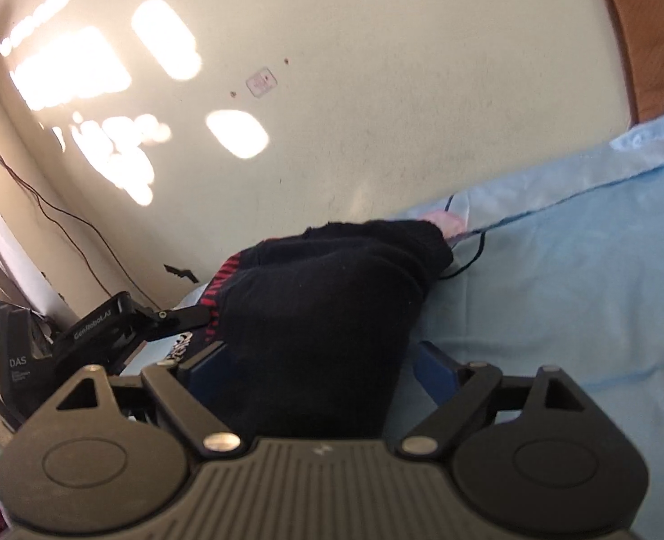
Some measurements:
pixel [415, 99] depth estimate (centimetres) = 28.9
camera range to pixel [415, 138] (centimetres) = 31.6
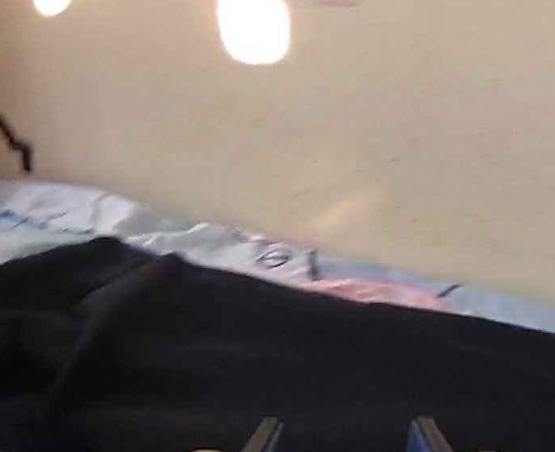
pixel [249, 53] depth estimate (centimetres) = 46.6
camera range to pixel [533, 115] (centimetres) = 37.7
